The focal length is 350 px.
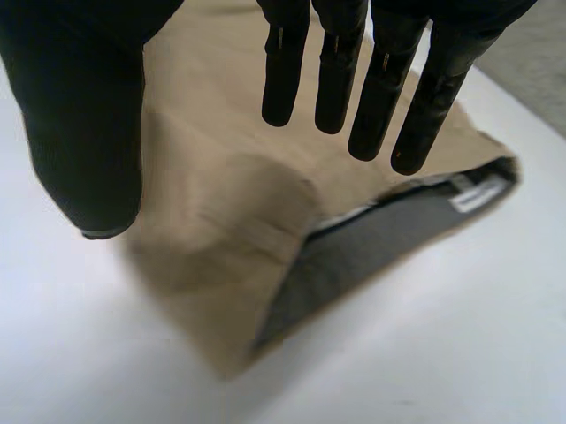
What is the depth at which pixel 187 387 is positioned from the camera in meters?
0.157

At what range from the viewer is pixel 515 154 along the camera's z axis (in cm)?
43.9

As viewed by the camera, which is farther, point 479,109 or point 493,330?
point 479,109

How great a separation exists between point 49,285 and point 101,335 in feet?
0.114

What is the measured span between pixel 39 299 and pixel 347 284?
6.60 inches

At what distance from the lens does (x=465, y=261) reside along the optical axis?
280 mm

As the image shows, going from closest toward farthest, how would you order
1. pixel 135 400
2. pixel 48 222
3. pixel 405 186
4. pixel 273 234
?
pixel 135 400
pixel 48 222
pixel 273 234
pixel 405 186

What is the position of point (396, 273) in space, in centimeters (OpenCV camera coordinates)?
(8.2, 4.5, 24.6)

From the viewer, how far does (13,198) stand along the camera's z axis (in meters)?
0.183

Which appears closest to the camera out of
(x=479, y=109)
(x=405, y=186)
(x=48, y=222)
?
(x=48, y=222)

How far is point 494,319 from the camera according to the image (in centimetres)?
25.2

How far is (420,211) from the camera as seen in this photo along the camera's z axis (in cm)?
29.7

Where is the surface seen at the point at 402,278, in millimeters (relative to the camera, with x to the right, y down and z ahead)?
(87, 49, 245)

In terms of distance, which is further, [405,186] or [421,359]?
[405,186]

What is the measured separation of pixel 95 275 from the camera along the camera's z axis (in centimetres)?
17.4

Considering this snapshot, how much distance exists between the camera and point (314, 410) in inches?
6.73

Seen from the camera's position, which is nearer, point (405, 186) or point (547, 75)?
point (405, 186)

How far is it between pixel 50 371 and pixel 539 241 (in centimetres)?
40.0

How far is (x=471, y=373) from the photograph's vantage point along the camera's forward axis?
217 millimetres

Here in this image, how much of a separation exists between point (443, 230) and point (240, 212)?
0.584ft

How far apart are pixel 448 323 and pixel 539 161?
352mm

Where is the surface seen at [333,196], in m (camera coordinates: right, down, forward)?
(0.041, -0.010, 0.267)

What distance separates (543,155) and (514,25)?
249 millimetres
